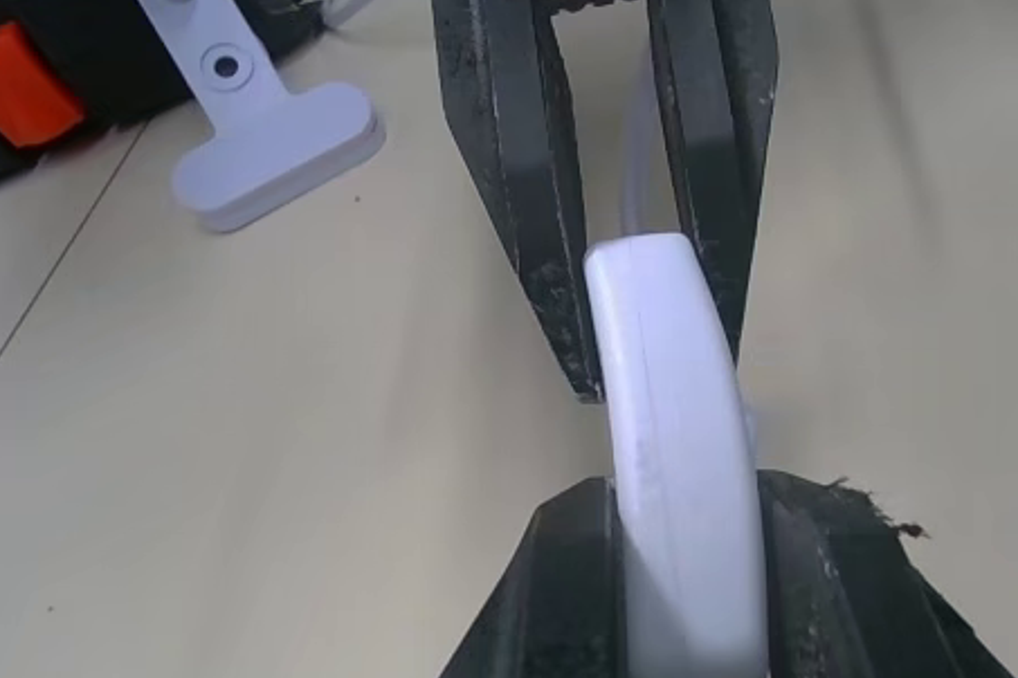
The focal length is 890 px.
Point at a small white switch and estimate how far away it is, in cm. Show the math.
Pixel: (670, 486)
Edges: (615, 493), (756, 478)
Size in the image = √((756 − 615)² + (493 − 478)²) = 142 px
Real size ≈ 1.3 cm
Distance = focal length × real size / size in the image = 890 × 1.3 / 142 = 8.1 cm
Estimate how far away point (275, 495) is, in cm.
22.2
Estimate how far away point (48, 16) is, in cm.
30.0
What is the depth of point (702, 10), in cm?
11.4
